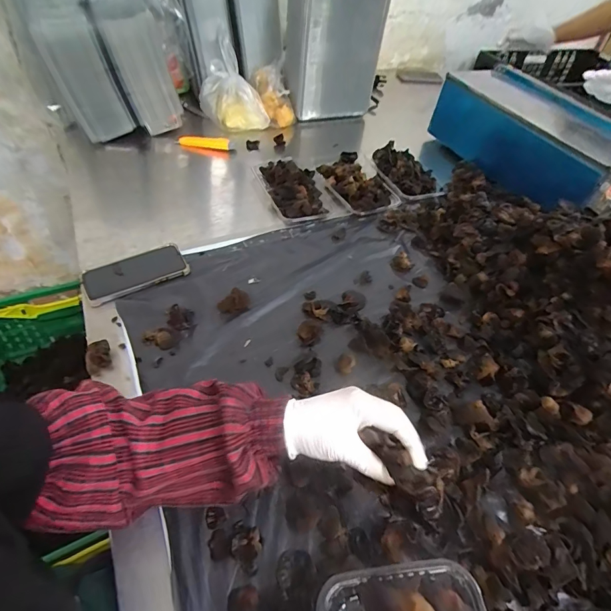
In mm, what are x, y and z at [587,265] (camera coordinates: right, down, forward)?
(413, -58, 559)

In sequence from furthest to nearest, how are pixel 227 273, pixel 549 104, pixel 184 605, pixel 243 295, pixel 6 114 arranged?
1. pixel 6 114
2. pixel 549 104
3. pixel 227 273
4. pixel 243 295
5. pixel 184 605

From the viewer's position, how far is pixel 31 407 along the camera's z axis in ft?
1.11

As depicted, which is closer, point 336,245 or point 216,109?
point 336,245

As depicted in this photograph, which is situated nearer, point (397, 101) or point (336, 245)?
point (336, 245)

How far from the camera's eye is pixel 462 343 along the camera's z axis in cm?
62.8

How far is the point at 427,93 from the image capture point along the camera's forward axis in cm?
128.2

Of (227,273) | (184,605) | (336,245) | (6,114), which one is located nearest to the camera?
(184,605)

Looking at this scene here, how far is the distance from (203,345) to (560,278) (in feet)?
1.83

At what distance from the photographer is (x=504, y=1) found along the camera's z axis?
1.52m

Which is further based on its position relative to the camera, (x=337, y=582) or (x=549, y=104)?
(x=549, y=104)

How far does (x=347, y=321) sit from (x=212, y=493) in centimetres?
34.4

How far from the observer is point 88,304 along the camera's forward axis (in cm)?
61.7

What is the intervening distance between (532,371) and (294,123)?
89.1 centimetres

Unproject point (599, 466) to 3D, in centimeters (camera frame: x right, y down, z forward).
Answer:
(35.3, 19.3, 45.8)

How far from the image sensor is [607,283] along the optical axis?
553 millimetres

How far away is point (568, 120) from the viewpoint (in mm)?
976

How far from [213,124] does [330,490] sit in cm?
96.2

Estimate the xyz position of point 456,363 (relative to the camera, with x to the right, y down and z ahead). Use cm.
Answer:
(23.5, 9.0, 59.2)

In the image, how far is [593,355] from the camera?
51.7cm

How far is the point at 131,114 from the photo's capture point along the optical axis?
102.1 cm

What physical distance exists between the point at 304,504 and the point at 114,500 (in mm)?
207

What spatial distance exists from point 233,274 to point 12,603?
20.32 inches
